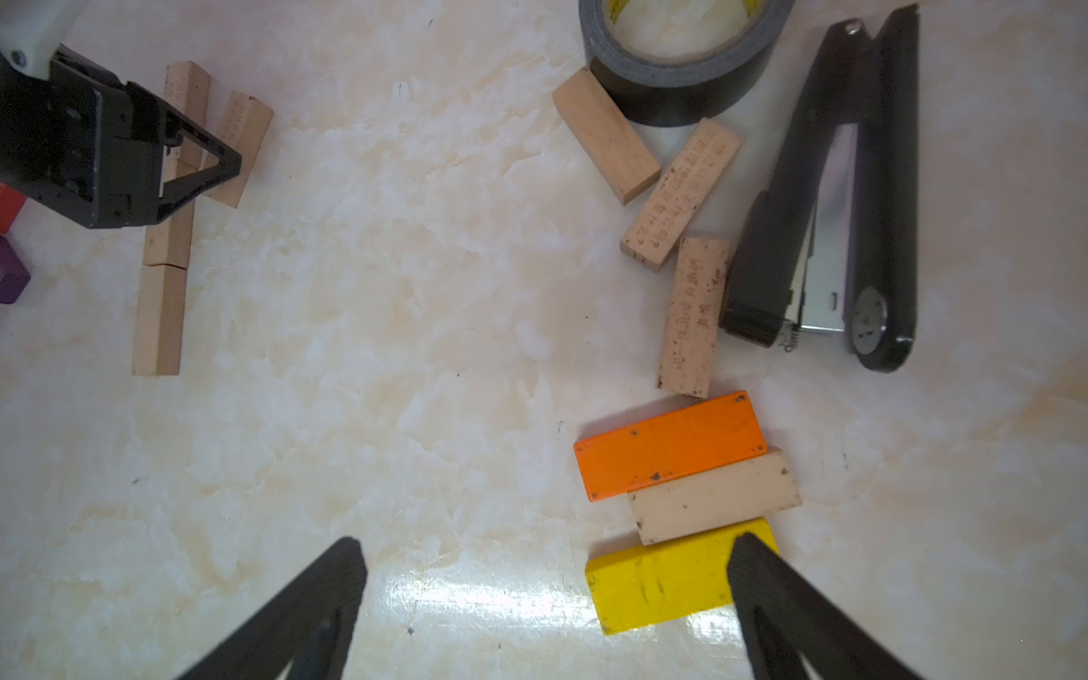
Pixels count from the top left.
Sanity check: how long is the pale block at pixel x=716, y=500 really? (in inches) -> ~2.9 in.
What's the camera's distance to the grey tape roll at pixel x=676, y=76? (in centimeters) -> ~19.2 cm.
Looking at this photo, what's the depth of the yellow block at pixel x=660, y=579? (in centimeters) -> ~18.3 cm.
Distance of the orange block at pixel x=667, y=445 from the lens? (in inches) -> ~7.5 in.
